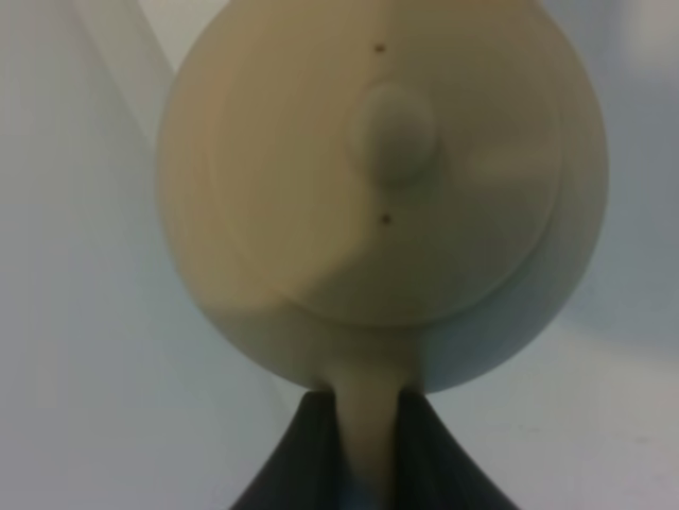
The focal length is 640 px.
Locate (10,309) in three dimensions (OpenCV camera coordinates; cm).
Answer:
(-16.1, 2.5, 31.3)

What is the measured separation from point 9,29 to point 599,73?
0.851 ft

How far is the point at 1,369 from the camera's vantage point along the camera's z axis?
0.321m

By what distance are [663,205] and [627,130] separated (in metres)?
0.022

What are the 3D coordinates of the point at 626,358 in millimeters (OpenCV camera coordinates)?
(84, 30, 193)

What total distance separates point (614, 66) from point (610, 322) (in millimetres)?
75

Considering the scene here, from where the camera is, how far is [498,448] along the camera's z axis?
0.249 metres

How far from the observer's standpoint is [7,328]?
31.4 cm

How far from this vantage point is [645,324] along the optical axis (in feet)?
0.603

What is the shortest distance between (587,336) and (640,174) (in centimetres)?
5.6

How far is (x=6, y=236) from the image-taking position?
0.307 meters

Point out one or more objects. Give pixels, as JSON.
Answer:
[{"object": "brown teapot", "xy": [382, 181]}]

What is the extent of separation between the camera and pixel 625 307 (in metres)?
0.185

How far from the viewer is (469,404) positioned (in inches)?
9.74

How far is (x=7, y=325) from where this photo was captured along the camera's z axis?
314mm

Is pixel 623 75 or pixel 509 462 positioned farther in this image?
pixel 509 462
